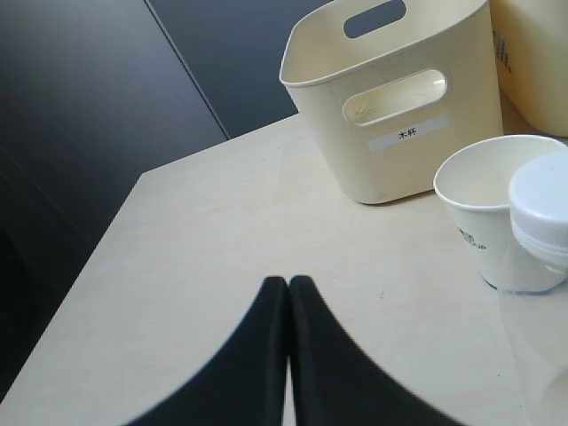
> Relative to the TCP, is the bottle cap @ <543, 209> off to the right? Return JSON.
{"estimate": true}
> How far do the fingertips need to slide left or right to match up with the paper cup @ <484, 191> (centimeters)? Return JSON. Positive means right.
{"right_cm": 14.1}
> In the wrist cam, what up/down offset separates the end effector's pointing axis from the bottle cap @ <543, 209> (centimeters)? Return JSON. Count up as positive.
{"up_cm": 0.4}
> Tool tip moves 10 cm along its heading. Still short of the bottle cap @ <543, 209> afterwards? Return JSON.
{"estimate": false}
